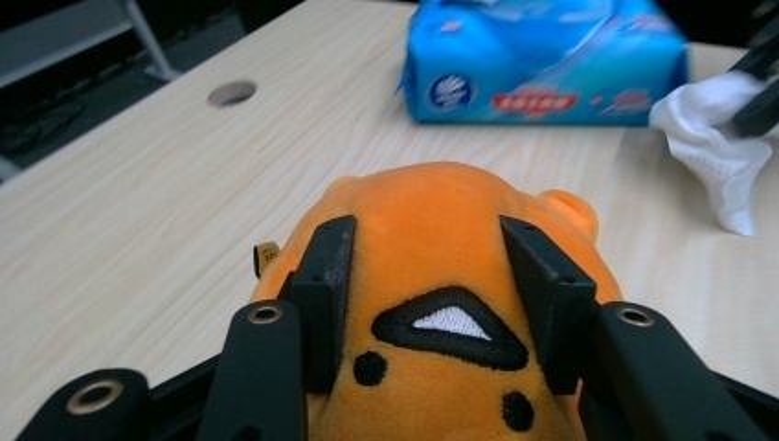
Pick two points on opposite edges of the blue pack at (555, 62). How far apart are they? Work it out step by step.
Physical size ≈ 18.9 cm
Edges: (406, 62), (686, 62)
Apparent size = 686 − 406 = 280 px
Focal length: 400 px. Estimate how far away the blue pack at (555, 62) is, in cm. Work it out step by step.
Depth = focal length × physical size ÷ apparent size = 400 × 18.9 ÷ 280 = 27.0 cm
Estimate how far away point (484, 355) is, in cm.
7.8
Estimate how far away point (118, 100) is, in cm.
175.9
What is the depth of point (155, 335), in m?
0.226
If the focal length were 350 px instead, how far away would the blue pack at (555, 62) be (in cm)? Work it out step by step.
Depth = focal length × physical size ÷ apparent size = 350 × 18.9 ÷ 280 = 23.6 cm
